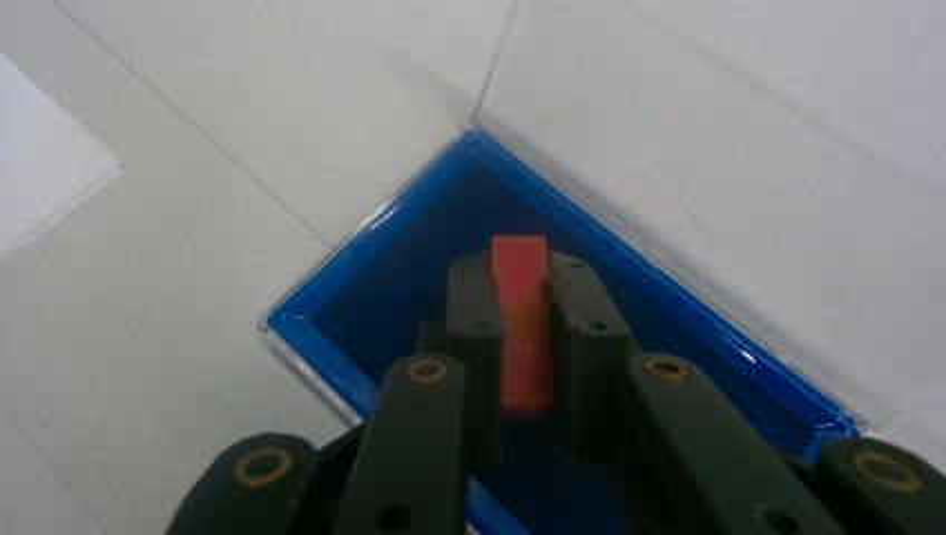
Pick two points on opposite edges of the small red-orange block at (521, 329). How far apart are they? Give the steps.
True size ≈ 3.6 cm
Endpoints: (518, 236), (525, 414)
Size in pixels = √((525 − 518)² + (414 − 236)²) = 178 px
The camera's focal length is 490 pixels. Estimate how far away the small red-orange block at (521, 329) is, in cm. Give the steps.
Distance from the camera = focal length × true size ÷ size in pixels = 490 × 3.6 ÷ 178 = 9.9 cm
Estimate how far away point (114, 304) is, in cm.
14.2
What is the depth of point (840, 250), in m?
0.157
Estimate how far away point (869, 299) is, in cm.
15.2
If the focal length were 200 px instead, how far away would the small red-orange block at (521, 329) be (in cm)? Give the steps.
Distance from the camera = focal length × true size ÷ size in pixels = 200 × 3.6 ÷ 178 = 4.0 cm
